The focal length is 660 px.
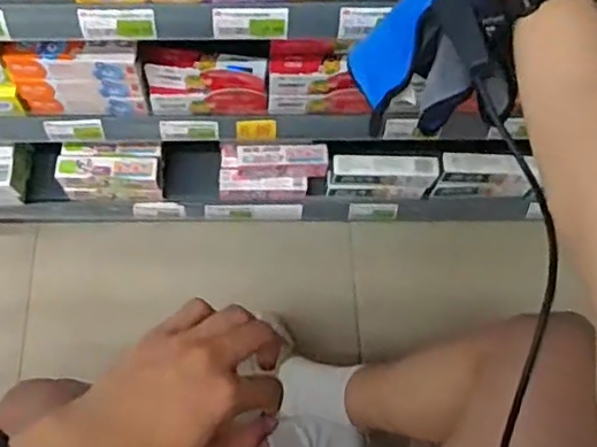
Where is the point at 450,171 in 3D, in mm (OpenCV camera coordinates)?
(234, -82, 1047)

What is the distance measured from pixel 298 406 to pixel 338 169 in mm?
349

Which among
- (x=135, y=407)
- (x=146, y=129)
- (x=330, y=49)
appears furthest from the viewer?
(x=146, y=129)

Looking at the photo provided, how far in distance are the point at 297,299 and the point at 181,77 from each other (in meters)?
0.534

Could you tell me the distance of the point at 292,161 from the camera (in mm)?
1027

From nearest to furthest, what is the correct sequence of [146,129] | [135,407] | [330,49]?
[135,407], [330,49], [146,129]

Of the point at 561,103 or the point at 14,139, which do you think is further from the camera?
the point at 14,139

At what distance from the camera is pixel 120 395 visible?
0.413 metres

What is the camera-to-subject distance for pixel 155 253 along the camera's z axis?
124.0 cm

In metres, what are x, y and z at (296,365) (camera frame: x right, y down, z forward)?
(-0.006, 0.213, 1.029)

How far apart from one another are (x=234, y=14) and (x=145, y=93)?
21.9 cm

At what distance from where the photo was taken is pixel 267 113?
2.936ft

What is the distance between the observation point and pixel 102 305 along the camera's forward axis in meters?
1.199

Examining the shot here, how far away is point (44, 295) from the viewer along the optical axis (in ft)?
3.882

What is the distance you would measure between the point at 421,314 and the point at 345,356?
0.151 m

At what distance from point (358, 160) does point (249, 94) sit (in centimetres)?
23.8

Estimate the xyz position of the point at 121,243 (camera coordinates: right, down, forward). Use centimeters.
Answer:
(-33.5, 3.6, 123.9)

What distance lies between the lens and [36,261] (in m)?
1.197

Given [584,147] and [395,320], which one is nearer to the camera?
[584,147]

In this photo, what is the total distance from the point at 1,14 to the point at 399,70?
0.421 metres

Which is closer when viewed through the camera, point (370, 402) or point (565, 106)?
point (565, 106)

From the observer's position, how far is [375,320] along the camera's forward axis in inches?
47.33

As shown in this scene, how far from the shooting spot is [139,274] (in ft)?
4.024
